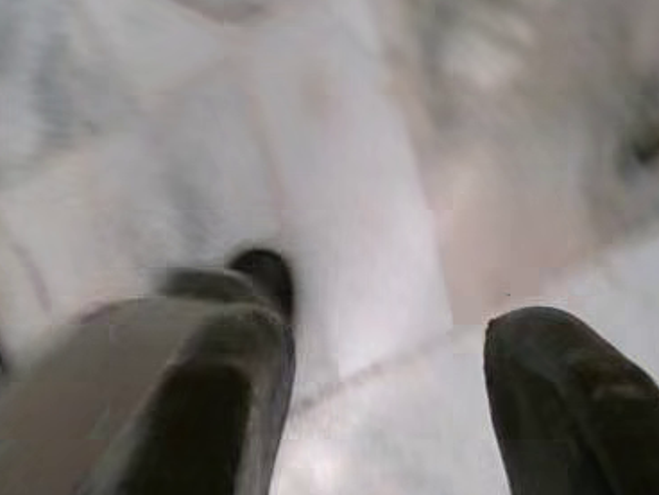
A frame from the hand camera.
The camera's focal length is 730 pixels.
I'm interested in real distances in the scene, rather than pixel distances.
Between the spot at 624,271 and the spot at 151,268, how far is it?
41.5 cm
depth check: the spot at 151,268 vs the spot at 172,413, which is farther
the spot at 151,268
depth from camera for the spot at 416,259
62.7 cm
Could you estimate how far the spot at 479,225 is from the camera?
62.8 cm
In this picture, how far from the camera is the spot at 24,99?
61.4 cm
